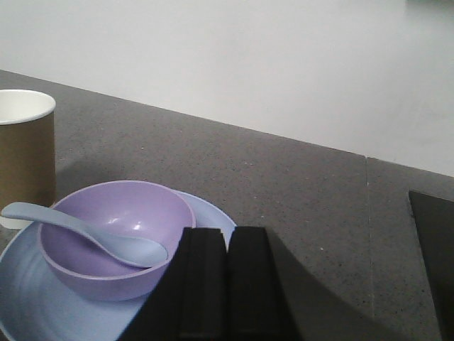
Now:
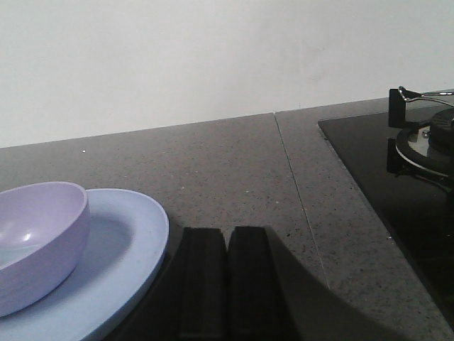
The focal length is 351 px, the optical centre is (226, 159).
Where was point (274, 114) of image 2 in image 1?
[365, 158]
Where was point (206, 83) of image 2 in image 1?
[311, 106]
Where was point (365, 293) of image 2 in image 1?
out of view
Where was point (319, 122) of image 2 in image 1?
[410, 192]
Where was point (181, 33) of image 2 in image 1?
[307, 53]
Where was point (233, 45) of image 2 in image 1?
[353, 81]
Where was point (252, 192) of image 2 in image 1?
[326, 251]
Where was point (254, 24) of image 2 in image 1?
[382, 69]
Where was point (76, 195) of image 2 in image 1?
[183, 210]
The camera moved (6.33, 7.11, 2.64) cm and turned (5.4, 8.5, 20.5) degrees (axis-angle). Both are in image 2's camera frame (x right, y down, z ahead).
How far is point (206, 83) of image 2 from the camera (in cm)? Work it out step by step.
Match in image 1: (311, 106)
Lens distortion: small
With the camera's turn undone = (311, 106) rotated by (-5.4, -8.5, -20.5) degrees = (241, 123)
Shift in y = 123 - 83 = 40 px
Pixels from centre = 123 - 159 = -36 px
Depth = (focal length × move down - pixels from centre × move ahead) / shift = (351 × 7.11 - (-36) × 2.64) / 40 = (2495.61 - (-95.04)) / 40 = 2590.65 / 40 = 64.8 cm
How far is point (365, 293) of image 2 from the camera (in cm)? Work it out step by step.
Match in image 1: out of view, so can't triangulate
Depth by eye ≈ 23.3 cm
